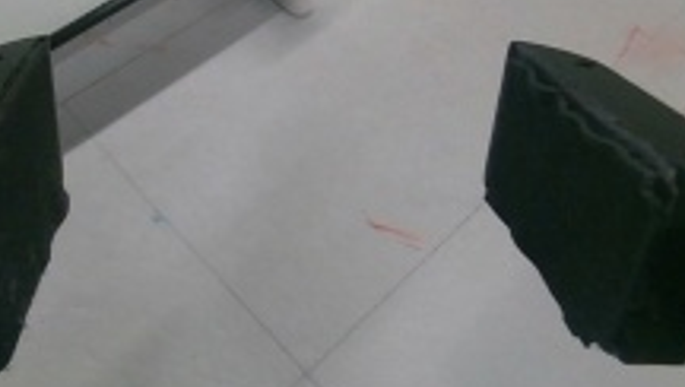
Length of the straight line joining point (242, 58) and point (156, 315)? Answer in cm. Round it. 8cm.
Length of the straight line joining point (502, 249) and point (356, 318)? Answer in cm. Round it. 4cm.
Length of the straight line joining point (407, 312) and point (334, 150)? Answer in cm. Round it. 5cm.
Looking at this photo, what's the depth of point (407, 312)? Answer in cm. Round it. 16cm.
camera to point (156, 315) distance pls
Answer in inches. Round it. 6in.
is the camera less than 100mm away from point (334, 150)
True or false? False.
